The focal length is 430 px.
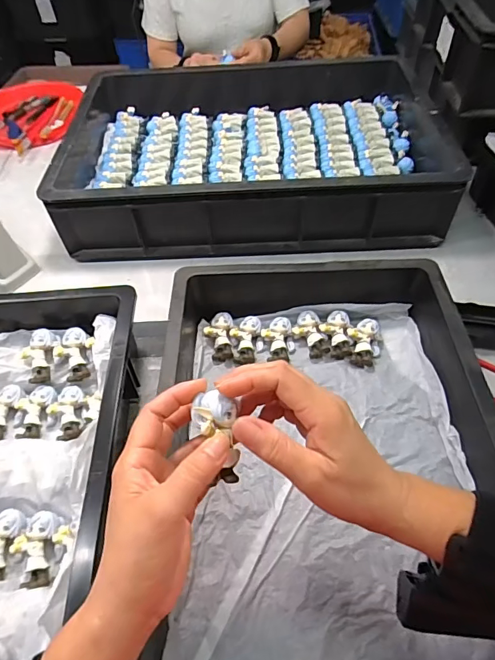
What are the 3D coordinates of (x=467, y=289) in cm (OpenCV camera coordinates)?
(31.1, -5.7, 60.5)

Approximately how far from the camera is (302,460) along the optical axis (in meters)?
0.257

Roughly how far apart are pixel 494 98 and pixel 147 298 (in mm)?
589

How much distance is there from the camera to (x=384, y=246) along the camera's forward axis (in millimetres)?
640

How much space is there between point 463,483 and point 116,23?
7.437 feet

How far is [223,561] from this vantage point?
386 millimetres

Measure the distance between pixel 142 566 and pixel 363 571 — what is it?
23.6 cm

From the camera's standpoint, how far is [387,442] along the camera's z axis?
45.5 centimetres

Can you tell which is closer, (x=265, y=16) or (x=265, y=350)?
(x=265, y=350)

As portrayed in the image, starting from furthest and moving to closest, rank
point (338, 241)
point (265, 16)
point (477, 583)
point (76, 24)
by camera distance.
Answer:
point (76, 24) > point (265, 16) > point (338, 241) > point (477, 583)

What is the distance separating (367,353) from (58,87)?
0.942 meters

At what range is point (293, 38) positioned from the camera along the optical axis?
103.0cm

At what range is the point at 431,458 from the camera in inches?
17.35

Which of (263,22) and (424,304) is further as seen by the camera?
(263,22)

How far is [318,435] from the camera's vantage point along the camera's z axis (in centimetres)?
26.3

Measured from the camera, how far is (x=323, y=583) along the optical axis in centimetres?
37.2

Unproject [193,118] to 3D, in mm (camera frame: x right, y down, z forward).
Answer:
(-101, -395, 801)

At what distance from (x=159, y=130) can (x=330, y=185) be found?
0.391 metres

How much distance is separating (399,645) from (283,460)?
0.706ft

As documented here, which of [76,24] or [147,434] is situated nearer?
[147,434]

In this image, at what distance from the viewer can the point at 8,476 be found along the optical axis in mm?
413

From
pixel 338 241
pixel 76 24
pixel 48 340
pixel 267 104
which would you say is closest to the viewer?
pixel 48 340

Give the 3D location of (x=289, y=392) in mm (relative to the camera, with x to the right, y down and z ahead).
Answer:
(26, 39, 269)
